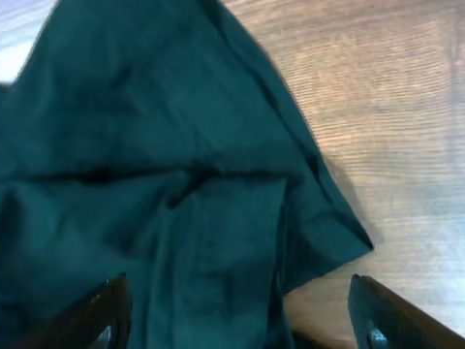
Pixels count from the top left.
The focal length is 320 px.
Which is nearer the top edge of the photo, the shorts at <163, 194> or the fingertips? The shorts at <163, 194> is nearer the top of the photo than the fingertips.
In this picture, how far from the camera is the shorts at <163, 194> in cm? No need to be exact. About 23 centimetres.
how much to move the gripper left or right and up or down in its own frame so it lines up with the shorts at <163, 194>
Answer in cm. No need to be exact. Go 6 centimetres to the left and 4 centimetres down.
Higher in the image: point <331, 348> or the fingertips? In the image, the fingertips appear higher than point <331, 348>.
